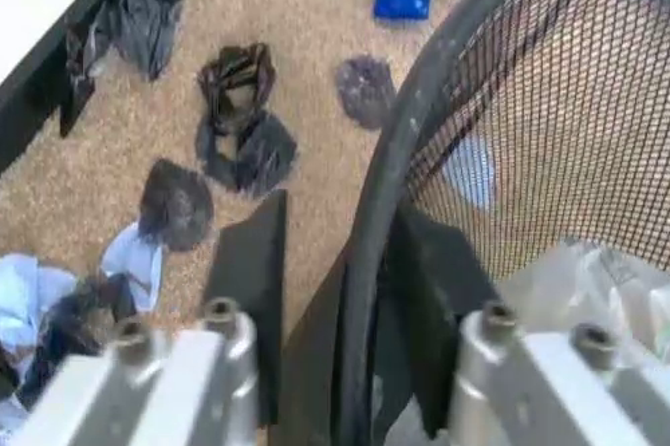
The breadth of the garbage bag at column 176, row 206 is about 0.057 m.
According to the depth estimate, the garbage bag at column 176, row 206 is 0.355 m from the camera.
